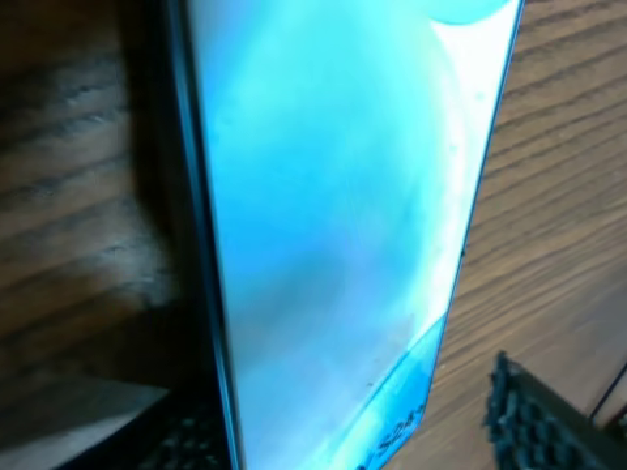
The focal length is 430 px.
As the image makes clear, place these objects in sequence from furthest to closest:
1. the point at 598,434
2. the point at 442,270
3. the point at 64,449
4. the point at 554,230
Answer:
the point at 554,230
the point at 442,270
the point at 64,449
the point at 598,434

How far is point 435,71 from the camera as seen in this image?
7.2cm

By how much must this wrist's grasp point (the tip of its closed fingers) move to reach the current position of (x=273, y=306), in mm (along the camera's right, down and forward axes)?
(-13, -21, -18)

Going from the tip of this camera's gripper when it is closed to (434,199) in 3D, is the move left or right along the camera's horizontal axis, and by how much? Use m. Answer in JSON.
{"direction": "right", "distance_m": 0.020}

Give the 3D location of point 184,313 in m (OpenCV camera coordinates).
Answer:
(-0.025, 0.015, 0.084)

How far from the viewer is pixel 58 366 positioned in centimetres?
7.6

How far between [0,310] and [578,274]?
0.212 m

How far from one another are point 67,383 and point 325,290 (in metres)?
0.049

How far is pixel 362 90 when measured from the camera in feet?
0.216

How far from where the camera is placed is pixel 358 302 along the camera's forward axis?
3.57 inches

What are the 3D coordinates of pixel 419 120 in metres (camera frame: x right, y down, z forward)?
(0.019, -0.021, 0.076)

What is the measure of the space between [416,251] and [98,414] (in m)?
0.073

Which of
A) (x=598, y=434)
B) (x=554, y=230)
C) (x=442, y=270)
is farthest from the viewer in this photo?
(x=554, y=230)

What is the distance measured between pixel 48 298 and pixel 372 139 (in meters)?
0.058

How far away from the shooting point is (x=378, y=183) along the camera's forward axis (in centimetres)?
7.8

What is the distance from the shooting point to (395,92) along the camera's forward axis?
7.0 cm

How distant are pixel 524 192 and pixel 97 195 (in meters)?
0.119

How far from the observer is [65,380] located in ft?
0.256

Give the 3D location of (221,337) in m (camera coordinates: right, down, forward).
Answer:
(-0.016, 0.018, 0.075)

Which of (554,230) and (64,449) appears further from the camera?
(554,230)

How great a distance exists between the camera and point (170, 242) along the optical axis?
76 millimetres

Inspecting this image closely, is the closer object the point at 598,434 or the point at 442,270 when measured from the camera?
the point at 598,434

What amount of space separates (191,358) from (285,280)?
31mm

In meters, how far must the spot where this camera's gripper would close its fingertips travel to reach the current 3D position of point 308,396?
0.008

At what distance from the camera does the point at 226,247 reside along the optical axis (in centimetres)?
6.6

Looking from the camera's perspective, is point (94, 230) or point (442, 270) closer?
point (94, 230)

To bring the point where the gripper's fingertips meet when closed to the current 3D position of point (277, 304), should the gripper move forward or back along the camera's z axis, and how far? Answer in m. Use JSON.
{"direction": "back", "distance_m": 0.018}
